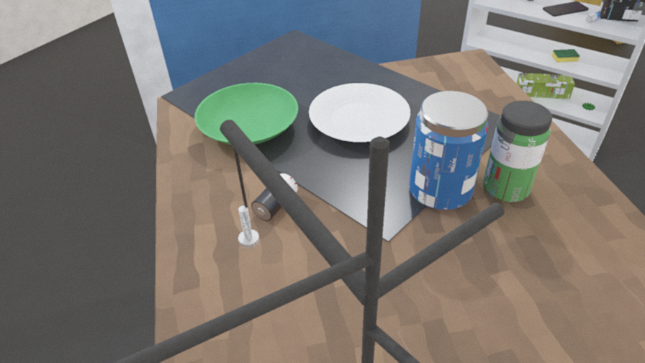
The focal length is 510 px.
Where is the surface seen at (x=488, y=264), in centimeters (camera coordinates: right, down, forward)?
(19.7, 9.9, 60.8)

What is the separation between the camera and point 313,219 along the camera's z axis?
32.9 cm

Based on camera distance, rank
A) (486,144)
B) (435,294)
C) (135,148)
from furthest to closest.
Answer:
(135,148) → (486,144) → (435,294)

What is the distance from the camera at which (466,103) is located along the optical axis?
2.022 feet

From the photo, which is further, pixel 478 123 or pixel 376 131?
pixel 376 131

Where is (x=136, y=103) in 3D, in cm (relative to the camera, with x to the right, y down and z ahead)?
(-93.1, -39.1, 256.2)

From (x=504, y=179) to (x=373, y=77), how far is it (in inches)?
13.90

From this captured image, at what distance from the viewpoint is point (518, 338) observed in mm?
536

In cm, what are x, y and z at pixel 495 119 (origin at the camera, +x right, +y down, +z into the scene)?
(27.6, -9.9, 81.6)

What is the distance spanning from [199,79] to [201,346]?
541mm

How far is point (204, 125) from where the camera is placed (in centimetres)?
79.5

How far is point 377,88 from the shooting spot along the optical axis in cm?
85.9

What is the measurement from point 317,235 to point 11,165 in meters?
2.35

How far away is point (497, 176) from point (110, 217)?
1.69 metres

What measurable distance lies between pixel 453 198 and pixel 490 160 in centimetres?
7.2

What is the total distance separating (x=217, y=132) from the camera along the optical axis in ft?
2.62

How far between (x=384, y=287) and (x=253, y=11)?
3.356 feet

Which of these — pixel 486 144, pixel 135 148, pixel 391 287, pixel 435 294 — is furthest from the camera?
pixel 135 148

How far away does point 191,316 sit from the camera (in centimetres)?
56.9

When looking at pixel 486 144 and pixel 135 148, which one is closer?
pixel 486 144

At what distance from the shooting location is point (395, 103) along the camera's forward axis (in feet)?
2.73

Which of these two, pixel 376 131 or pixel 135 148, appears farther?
pixel 135 148

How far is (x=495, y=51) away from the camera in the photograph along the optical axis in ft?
6.83
